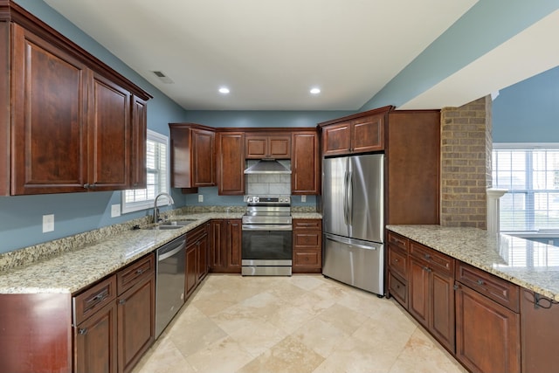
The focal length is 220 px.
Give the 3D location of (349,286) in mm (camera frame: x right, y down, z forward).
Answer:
(1030, 1472, 3227)

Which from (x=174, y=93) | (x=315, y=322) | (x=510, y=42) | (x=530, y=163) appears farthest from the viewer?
(x=530, y=163)

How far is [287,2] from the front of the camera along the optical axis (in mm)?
1642

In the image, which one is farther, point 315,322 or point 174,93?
point 174,93

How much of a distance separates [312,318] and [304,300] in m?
0.39

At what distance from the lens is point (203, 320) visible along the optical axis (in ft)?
8.00

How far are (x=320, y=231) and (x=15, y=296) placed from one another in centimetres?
321

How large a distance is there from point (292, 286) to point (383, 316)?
1235mm

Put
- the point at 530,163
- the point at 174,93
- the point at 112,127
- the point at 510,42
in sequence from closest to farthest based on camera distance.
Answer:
the point at 510,42
the point at 112,127
the point at 174,93
the point at 530,163

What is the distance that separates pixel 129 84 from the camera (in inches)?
81.4

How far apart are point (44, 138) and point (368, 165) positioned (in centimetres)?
309

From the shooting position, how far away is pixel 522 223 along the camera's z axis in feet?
13.8

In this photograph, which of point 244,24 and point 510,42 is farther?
point 244,24

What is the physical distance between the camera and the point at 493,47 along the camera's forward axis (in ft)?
4.97

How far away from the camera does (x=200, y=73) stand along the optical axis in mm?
2766

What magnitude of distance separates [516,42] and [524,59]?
347 mm

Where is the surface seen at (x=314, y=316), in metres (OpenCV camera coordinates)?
(0.40, 1.48, 2.51)

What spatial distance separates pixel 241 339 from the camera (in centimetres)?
214

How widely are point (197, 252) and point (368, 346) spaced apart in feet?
7.53

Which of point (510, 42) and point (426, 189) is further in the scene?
point (426, 189)

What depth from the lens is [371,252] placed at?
117 inches

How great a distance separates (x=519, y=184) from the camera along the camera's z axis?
4.20m

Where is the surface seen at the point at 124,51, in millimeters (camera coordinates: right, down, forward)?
(-1613, -1408, 2291)
